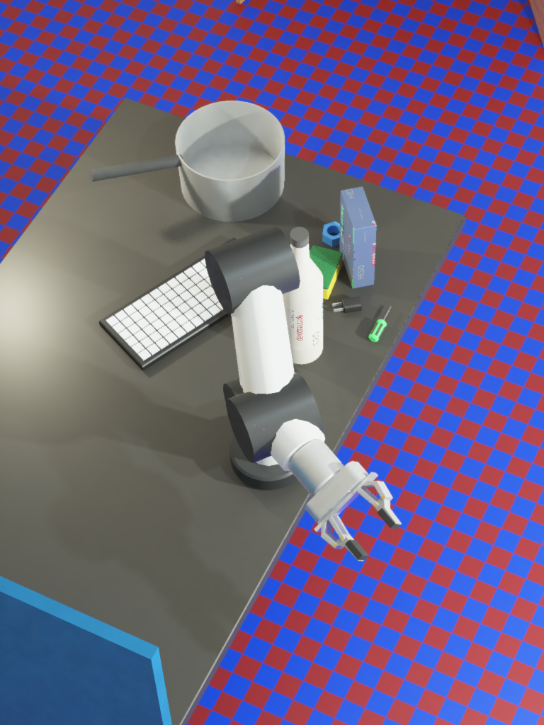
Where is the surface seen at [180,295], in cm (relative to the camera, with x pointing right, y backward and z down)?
(-16.1, -293.8, -11.8)

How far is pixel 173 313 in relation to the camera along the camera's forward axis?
2.916 m

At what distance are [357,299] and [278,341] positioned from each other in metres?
0.585

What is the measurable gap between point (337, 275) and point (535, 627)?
0.817 metres

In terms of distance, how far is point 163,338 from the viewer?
113.66 inches

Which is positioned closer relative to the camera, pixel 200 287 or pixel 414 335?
pixel 200 287

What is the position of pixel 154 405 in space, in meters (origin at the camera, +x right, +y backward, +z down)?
(-0.200, -2.822, 0.073)

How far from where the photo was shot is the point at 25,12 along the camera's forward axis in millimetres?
4285

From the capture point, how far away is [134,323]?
9.542ft

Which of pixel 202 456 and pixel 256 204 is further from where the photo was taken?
pixel 256 204

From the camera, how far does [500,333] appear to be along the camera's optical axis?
3.642m

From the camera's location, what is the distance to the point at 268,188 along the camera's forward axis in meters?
3.024

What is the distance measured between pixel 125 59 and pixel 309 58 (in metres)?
0.463

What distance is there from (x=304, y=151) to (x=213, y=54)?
15.94 inches

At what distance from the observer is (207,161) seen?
123.75 inches

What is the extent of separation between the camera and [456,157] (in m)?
3.952

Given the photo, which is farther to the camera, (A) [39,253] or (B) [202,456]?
(A) [39,253]
